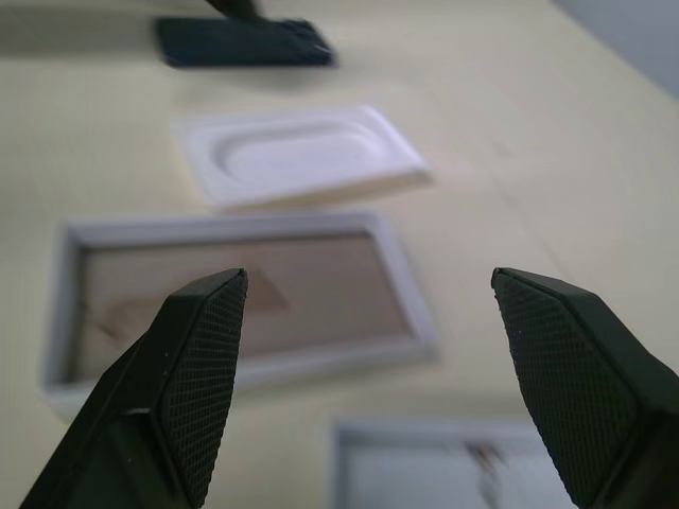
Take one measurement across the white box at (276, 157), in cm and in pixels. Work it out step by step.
Real span ≈ 17.1 cm
Endpoints: (190, 164), (413, 147)
Span in pixels = √((413 − 190)² + (164 − 147)²) = 224 px
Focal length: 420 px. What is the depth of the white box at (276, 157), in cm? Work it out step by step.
Depth = focal length × real span ÷ span in pixels = 420 × 17.1 ÷ 224 = 32.1 cm
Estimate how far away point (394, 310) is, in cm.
23.9
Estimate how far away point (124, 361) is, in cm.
6.3
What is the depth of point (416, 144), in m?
0.35
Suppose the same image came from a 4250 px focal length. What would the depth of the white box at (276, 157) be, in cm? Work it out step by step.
Depth = focal length × real span ÷ span in pixels = 4250 × 17.1 ÷ 224 = 324.4 cm
